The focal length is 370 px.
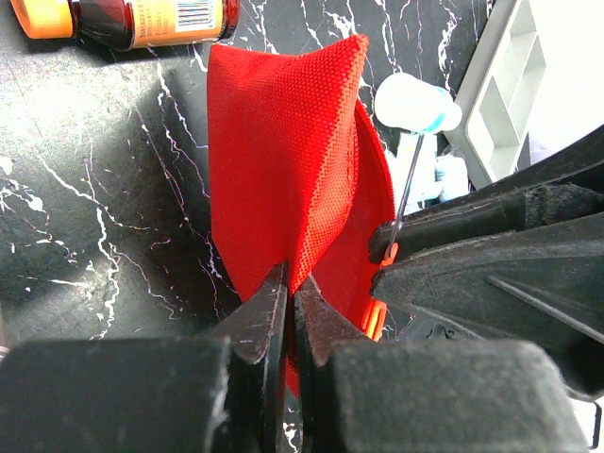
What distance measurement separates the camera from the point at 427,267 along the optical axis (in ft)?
0.380

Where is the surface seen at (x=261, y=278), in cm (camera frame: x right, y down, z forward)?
(-1.2, 1.8, 13.7)

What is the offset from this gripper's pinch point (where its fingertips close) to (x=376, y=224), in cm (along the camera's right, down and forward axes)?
(3.7, -2.1, 1.4)

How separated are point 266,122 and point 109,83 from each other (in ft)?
0.427

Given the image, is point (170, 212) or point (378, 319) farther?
point (170, 212)

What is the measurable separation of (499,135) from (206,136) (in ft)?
1.441

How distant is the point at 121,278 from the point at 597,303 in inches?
8.59

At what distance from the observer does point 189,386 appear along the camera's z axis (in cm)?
3.1

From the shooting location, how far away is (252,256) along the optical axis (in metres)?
0.142

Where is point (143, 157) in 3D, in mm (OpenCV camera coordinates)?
(-87, -42, 213)

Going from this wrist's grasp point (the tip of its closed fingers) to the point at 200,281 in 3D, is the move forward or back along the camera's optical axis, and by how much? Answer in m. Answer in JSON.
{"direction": "forward", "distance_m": 0.097}

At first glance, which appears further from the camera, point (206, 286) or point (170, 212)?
point (206, 286)

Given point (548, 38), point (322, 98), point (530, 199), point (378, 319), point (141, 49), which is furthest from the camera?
point (548, 38)

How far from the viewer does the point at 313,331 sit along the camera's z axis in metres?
0.083

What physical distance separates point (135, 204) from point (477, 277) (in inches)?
7.12

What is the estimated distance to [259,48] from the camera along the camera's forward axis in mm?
254

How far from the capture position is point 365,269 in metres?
0.158

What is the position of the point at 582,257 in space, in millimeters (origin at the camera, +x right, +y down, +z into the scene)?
(82, 8, 105)

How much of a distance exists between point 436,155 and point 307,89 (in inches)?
14.26

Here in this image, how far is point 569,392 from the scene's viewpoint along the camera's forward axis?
0.391 ft

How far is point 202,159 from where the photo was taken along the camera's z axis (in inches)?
9.31

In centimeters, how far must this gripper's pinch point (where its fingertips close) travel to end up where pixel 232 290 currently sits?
12.4

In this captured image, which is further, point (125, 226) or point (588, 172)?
point (125, 226)

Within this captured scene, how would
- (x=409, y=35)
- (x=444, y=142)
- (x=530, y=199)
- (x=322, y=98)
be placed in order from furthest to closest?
(x=444, y=142), (x=409, y=35), (x=530, y=199), (x=322, y=98)

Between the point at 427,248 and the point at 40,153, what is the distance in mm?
185

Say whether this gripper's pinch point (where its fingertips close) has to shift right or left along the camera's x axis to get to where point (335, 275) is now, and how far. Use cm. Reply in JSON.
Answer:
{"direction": "right", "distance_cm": 2.1}

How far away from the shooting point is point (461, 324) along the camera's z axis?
127mm
